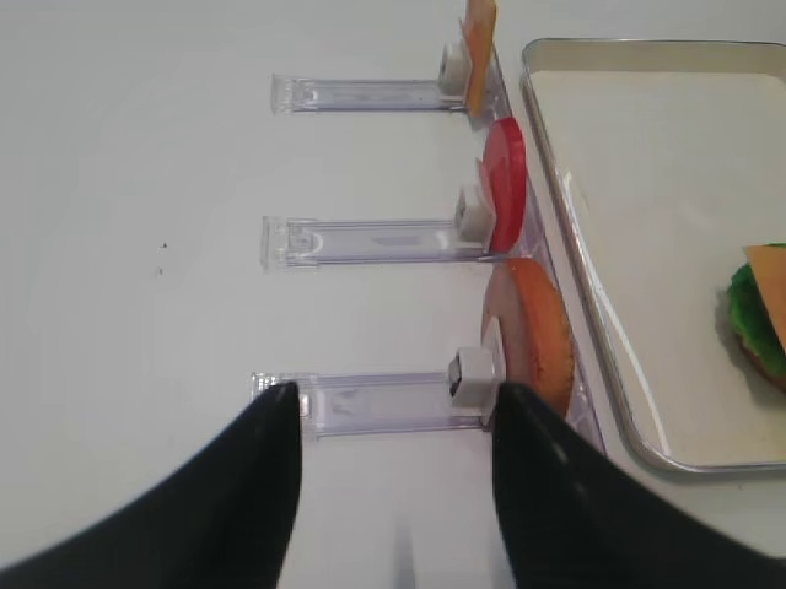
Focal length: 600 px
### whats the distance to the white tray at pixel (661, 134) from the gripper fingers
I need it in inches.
About 17.0 in.

